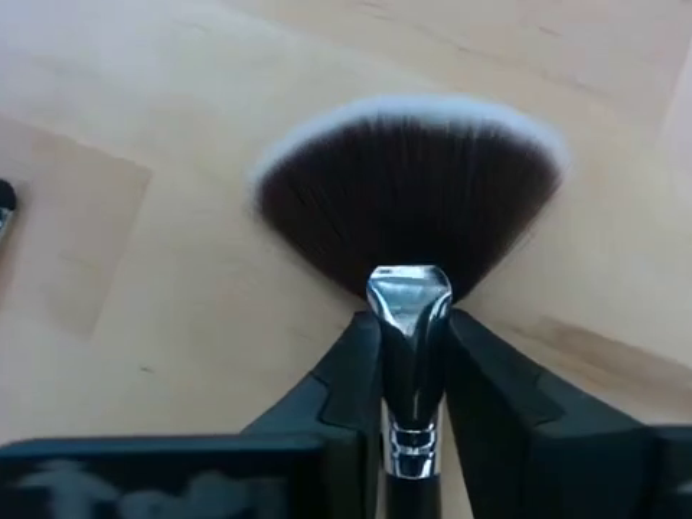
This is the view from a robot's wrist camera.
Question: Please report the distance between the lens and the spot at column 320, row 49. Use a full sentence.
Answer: The distance from the camera to the spot at column 320, row 49 is 114 mm.

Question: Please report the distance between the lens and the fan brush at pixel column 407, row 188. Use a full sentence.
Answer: The distance from the camera to the fan brush at pixel column 407, row 188 is 104 mm.

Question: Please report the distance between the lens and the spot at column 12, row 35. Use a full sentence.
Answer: The distance from the camera to the spot at column 12, row 35 is 117 mm.

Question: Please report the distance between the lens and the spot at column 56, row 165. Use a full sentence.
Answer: The distance from the camera to the spot at column 56, row 165 is 116 mm.

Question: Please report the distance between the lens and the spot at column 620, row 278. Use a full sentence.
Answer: The distance from the camera to the spot at column 620, row 278 is 110 mm.

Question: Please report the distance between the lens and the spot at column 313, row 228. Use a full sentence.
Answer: The distance from the camera to the spot at column 313, row 228 is 107 mm.

